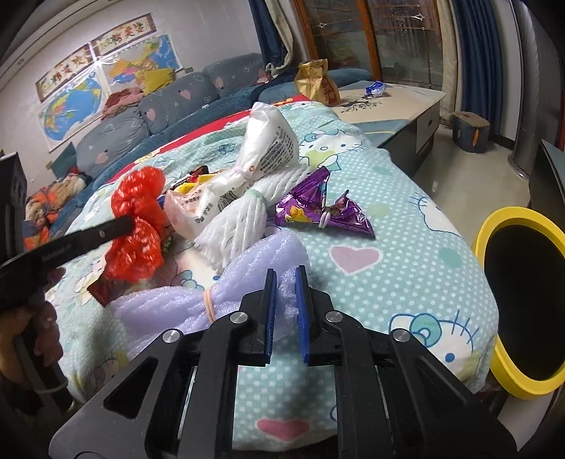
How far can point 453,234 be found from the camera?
5.73 inches

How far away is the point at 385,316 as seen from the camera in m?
0.12

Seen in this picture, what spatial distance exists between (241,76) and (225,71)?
8.74 inches

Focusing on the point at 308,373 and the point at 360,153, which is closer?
the point at 308,373

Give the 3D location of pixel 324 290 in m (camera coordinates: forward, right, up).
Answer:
(0.140, 0.028, -0.044)

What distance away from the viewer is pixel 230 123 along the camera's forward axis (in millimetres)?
539

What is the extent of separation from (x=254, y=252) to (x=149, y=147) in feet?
6.70

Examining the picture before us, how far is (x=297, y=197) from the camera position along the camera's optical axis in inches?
7.02

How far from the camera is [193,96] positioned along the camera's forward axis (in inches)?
83.80

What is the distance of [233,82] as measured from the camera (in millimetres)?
2345

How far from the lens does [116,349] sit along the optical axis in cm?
13.2

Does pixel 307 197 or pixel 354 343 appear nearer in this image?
pixel 354 343

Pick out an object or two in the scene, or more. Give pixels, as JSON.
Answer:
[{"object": "yellow bin", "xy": [525, 300]}]

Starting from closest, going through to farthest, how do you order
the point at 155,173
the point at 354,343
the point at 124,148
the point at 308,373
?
the point at 354,343 → the point at 308,373 → the point at 155,173 → the point at 124,148

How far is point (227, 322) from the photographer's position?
2.92 inches

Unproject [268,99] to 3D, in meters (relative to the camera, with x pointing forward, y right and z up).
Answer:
(1.753, -0.126, 1.142)

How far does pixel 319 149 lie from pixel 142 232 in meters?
0.23

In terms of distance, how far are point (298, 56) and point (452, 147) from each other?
2.05m
